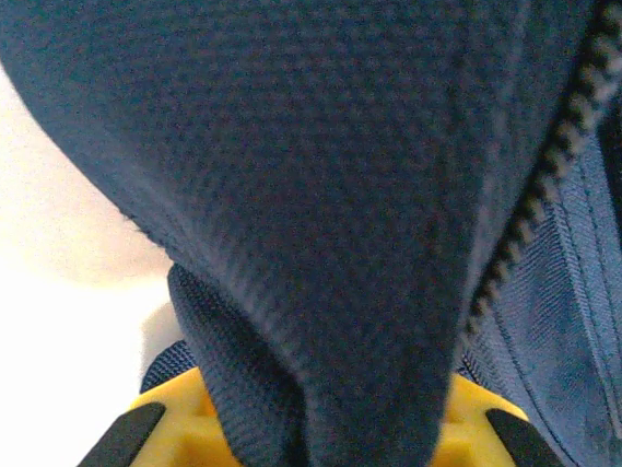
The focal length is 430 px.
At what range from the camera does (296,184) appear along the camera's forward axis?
0.047m

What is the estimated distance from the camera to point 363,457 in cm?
4.8

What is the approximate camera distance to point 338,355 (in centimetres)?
4.8

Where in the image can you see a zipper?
[541, 185]

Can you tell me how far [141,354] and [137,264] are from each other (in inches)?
0.95

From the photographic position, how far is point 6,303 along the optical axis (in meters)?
0.079

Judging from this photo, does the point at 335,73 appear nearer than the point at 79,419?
Yes

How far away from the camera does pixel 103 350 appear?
0.311 feet

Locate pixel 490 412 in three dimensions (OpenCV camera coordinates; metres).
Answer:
(0.027, 0.027, 0.063)

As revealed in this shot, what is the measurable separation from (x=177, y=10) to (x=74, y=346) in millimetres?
73

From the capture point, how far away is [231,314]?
5.9cm

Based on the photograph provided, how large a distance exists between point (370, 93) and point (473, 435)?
4.8 centimetres

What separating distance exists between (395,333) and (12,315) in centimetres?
7.4

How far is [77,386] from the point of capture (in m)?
0.094

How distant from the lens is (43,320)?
0.084 meters

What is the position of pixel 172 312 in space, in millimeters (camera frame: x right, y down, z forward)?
(-33, 19, 102)

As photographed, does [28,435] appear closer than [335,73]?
No
